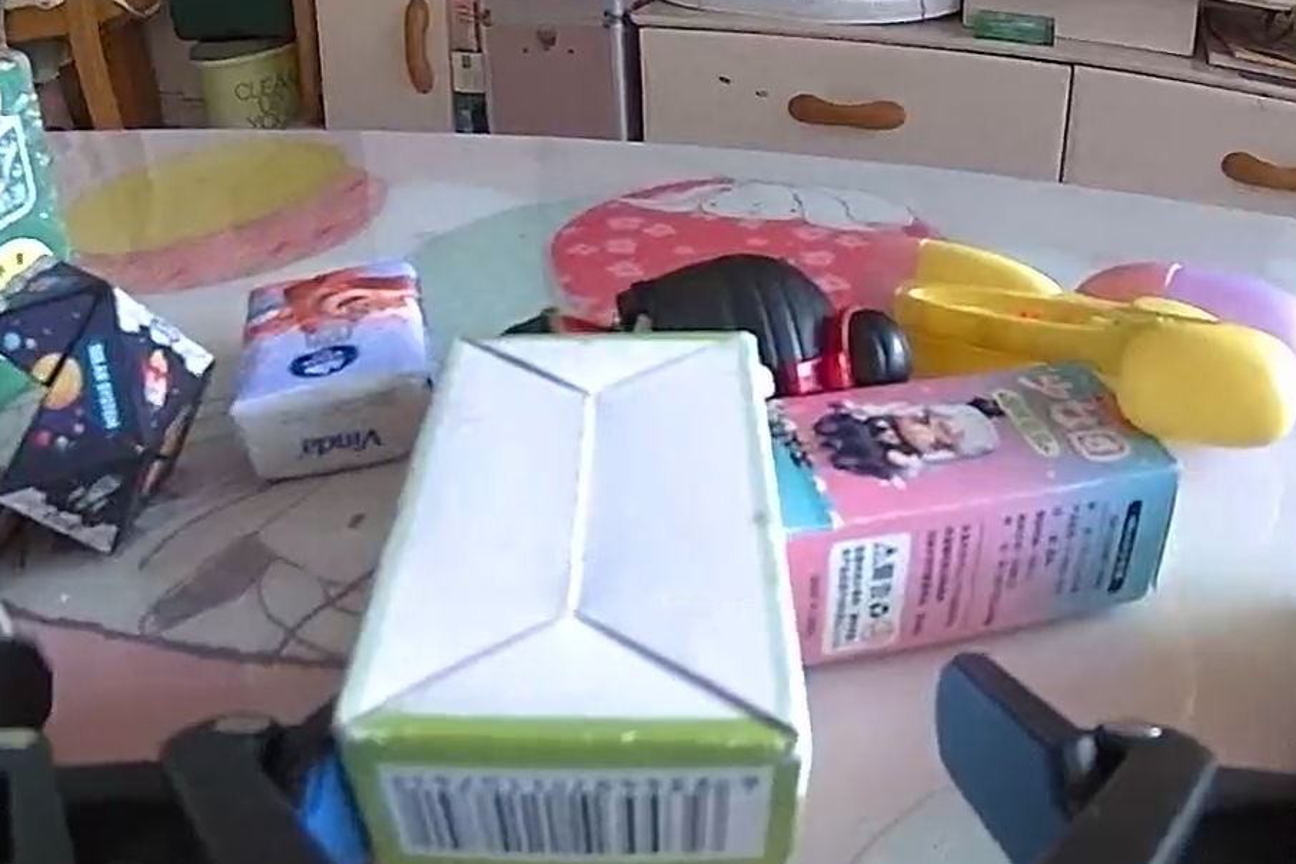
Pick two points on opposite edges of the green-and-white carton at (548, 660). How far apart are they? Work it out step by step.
True size ≈ 4.7 cm
Opposite edges: (345, 684), (795, 633)
Size in pixels = √((795 - 345)² + (684 - 633)²) = 453 px
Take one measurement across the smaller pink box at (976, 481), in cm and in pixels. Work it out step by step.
True size ≈ 5.1 cm
Opposite edges: (961, 375), (999, 630)
Size in pixels = √((999 - 961)² + (630 - 375)²) = 258 px
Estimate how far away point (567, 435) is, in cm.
14.0
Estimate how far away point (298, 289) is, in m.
0.275
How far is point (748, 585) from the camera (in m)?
0.115
